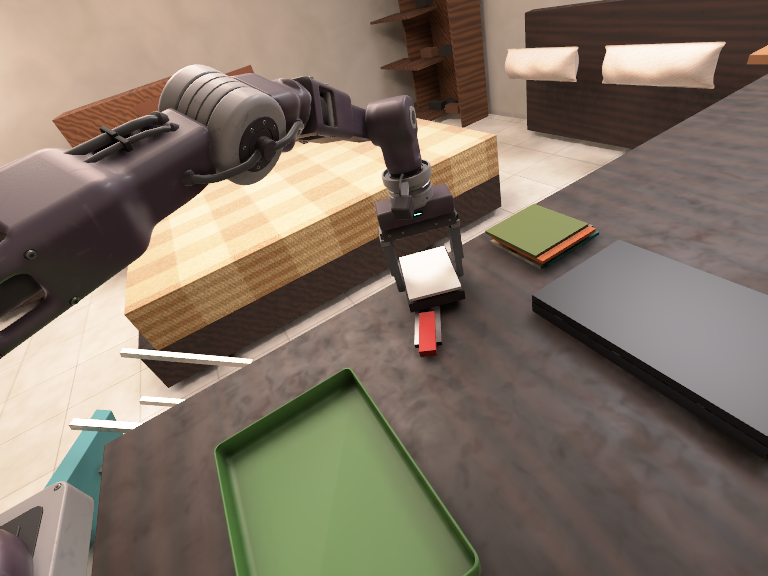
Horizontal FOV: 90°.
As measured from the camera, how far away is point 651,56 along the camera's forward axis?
1.750m

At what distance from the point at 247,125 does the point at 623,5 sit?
2.649 m

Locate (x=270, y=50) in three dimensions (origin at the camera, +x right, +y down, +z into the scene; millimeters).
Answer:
(-1054, -2205, 3571)

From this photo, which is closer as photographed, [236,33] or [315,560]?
[315,560]

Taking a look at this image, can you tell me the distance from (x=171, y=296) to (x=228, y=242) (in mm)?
363

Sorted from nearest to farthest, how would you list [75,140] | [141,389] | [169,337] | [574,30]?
1. [169,337]
2. [141,389]
3. [574,30]
4. [75,140]

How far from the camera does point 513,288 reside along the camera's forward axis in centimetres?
61.7

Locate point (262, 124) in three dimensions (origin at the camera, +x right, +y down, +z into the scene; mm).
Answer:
(-91, -123, 289)

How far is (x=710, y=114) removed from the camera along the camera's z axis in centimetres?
90.4

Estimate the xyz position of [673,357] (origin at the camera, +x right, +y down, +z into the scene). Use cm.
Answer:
(31.9, 7.7, 42.3)

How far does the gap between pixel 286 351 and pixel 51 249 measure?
0.453 m

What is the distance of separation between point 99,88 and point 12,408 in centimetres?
254.4

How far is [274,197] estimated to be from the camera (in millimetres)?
2101

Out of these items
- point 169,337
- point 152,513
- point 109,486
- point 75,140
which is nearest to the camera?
point 152,513

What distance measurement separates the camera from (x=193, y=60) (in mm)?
3334

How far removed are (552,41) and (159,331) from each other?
9.363ft

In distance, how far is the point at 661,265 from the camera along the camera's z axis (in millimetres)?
532

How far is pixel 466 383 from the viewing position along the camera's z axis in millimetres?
502

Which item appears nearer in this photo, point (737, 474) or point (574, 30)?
point (737, 474)

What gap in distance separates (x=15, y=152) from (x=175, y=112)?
4053 millimetres

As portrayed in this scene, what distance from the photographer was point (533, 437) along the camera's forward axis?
1.399ft

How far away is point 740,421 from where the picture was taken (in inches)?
14.16
